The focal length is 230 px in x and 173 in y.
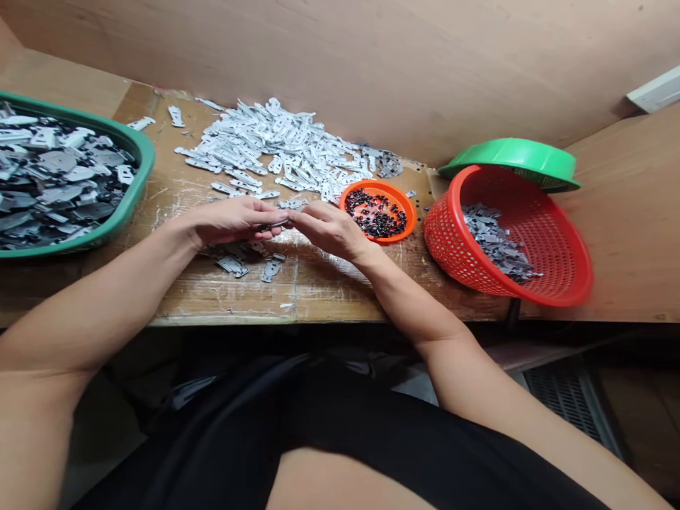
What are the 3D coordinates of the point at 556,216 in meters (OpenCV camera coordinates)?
(0.552, -0.128, 0.621)

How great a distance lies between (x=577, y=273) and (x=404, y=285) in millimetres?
472

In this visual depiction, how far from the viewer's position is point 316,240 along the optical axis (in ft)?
1.090

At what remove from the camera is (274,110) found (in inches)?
17.86

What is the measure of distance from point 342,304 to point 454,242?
0.857 feet

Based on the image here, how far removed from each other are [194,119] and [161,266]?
407mm

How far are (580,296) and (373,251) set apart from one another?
0.445 metres

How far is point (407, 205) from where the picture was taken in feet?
1.814

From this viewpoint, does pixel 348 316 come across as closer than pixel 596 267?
Yes

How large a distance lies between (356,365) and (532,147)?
72.5 centimetres

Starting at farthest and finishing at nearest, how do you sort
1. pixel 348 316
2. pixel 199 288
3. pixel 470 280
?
1. pixel 470 280
2. pixel 348 316
3. pixel 199 288

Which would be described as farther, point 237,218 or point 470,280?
point 470,280

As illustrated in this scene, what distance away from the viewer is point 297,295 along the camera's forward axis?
38.4 cm

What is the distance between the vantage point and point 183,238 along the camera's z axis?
26.8cm

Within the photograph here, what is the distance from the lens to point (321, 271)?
0.416 meters

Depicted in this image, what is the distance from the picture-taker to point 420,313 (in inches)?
14.22

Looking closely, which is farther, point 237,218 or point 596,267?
point 596,267

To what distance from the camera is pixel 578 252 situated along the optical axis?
58.4 centimetres

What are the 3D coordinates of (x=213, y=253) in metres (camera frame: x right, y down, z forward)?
(-0.204, -0.002, 0.349)

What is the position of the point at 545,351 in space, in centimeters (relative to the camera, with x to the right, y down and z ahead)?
(54.1, 33.7, 63.2)

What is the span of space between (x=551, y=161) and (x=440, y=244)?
319mm

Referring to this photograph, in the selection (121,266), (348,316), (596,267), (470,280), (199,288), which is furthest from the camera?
(596,267)

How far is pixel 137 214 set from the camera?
326 mm
